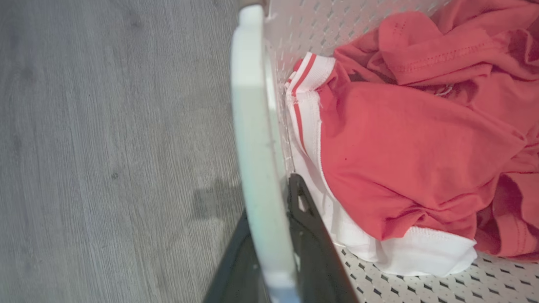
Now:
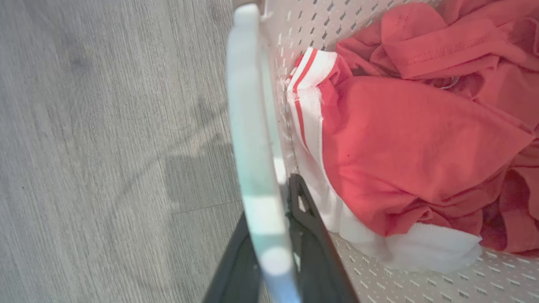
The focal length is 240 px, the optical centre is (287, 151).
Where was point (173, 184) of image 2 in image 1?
[185, 93]
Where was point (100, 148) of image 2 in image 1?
[143, 72]
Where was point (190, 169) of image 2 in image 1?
[197, 84]
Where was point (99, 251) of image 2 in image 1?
[134, 136]
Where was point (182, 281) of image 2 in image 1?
[186, 156]
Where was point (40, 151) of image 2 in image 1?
[105, 74]
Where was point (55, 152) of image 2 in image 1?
[114, 74]
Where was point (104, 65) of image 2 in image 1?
[150, 26]
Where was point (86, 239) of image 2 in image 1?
[126, 128]
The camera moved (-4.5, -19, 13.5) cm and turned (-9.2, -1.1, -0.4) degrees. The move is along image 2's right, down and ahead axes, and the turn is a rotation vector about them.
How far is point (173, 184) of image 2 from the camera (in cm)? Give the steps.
Same point in image 1: (185, 93)
Lens distortion: small
With the camera's turn undone = (185, 93) rotated by (9.2, 1.1, 0.4) degrees = (186, 50)
Disparity in y = 50 − 184 = -134 px
Pixels from centre = 50 − 151 = -101 px
Depth = (focal length × move down − pixels from centre × move ahead) ÷ disparity = (240 × (-19) − (-101) × 13.5) ÷ (-134) = (-4560 − (-1363.5)) ÷ (-134) = -3196.5 ÷ (-134) = 23.9 cm
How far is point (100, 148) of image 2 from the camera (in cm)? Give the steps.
Same point in image 1: (143, 72)
Lens distortion: small
With the camera's turn undone = (143, 72) rotated by (9.2, 1.1, 0.4) degrees = (140, 27)
Disparity in y = 27 − 148 = -121 px
Pixels from centre = 27 − 151 = -124 px
Depth = (focal length × move down − pixels from centre × move ahead) ÷ disparity = (240 × (-19) − (-124) × 13.5) ÷ (-121) = (-4560 − (-1674)) ÷ (-121) = -2886 ÷ (-121) = 23.9 cm
